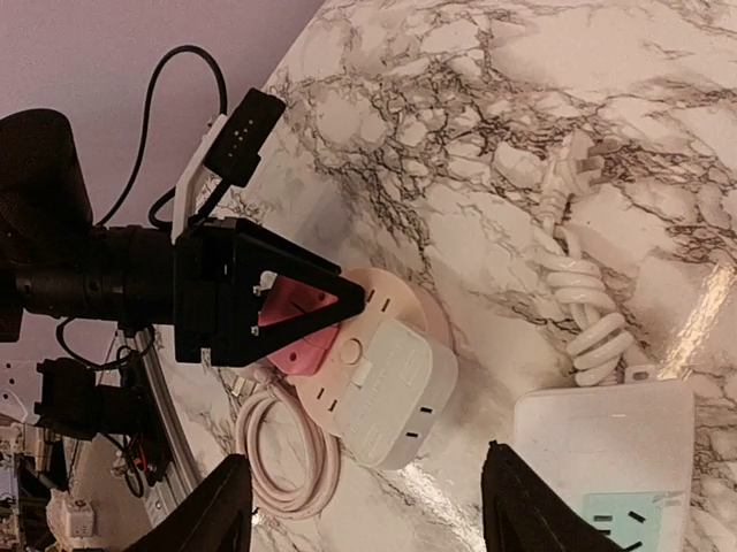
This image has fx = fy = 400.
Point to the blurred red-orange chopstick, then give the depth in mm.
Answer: I can't spot any blurred red-orange chopstick.
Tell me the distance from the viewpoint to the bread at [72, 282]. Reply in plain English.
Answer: The camera can't see the bread from here.
Find the distance between the socket at [386, 303] and point [577, 116]. Reply in plain English.
Answer: Between the socket at [386, 303] and point [577, 116], the distance is 160 mm.
Are the camera and point [119, 81] less than 600 mm apart? Yes or no?
Answer: yes
Can the camera see the pink plug right now? Yes or no?
Answer: yes
